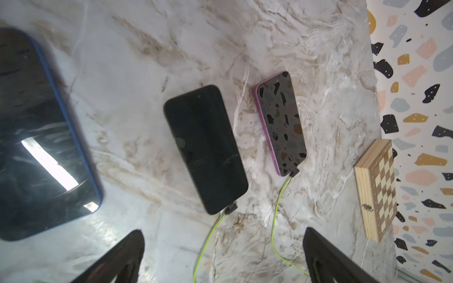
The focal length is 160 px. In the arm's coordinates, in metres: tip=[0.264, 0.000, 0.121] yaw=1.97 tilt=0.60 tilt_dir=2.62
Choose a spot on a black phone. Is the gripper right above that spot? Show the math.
Black phone: pixel (195, 111)
Going straight down, the gripper lands at: (179, 181)
Offset right in the picture ≈ 0.019 m
Offset up in the picture ≈ 0.079 m
Picture right, in the arm's axes = (cos(yaw), sin(yaw)) = (cos(1.97), sin(1.97)) = (-0.389, 0.921)
Picture up, in the arm's axes = (-sin(yaw), cos(yaw)) = (-0.921, -0.389)
Move = offset right · picture right + offset up · picture up = 0.019 · (-0.389, 0.921) + 0.079 · (-0.921, -0.389) = (-0.080, -0.013) m
Target = tip + move = (0.264, 0.000) + (-0.080, -0.013) = (0.184, -0.013) m
Distance to move = √((-0.080)² + (-0.013)²) = 0.081 m
Lined up (within 0.02 m)? 0.081 ≥ 0.02, so no
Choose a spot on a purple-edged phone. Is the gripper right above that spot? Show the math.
Purple-edged phone: pixel (274, 96)
Going straight down, the gripper lands at: (179, 181)
Offset right in the picture ≈ 0.138 m
Offset up in the picture ≈ 0.103 m
Picture right, in the arm's axes = (cos(yaw), sin(yaw)) = (cos(1.97), sin(1.97)) = (-0.389, 0.921)
Picture up, in the arm's axes = (-sin(yaw), cos(yaw)) = (-0.921, -0.389)
Move = offset right · picture right + offset up · picture up = 0.138 · (-0.389, 0.921) + 0.103 · (-0.921, -0.389) = (-0.149, 0.087) m
Target = tip + move = (0.264, 0.000) + (-0.149, 0.087) = (0.115, 0.087) m
Distance to move = √((-0.149)² + 0.087²) = 0.173 m
Lined up (within 0.02 m)? 0.173 ≥ 0.02, so no
